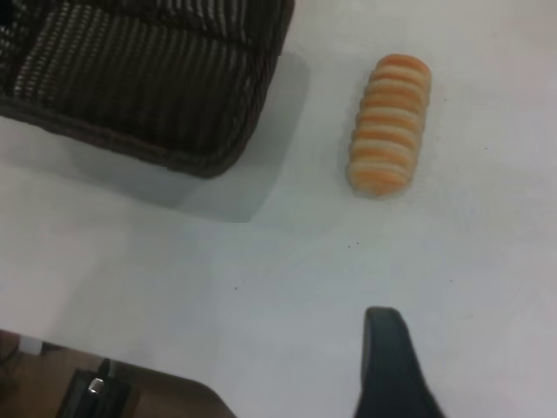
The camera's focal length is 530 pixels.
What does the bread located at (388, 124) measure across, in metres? 0.064
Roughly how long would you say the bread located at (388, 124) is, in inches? 5.5
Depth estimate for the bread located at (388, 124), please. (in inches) 19.1
